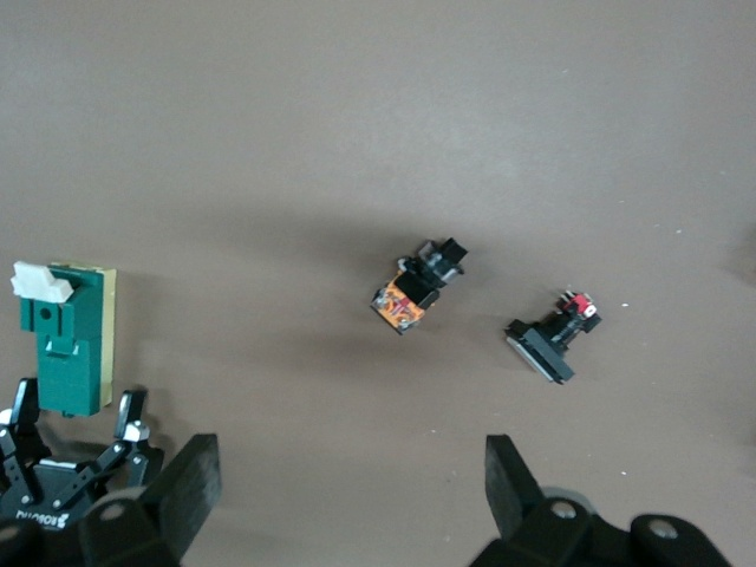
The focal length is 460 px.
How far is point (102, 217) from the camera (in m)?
0.365
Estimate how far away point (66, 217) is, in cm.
36.7
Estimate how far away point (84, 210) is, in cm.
36.5
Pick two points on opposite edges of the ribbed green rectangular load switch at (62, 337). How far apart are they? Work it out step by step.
Physical size ~ 12.1 cm
Endpoints: (60, 411), (64, 265)
Apparent size = sqrt((64 - 60)**2 + (411 - 265)**2) = 146 px
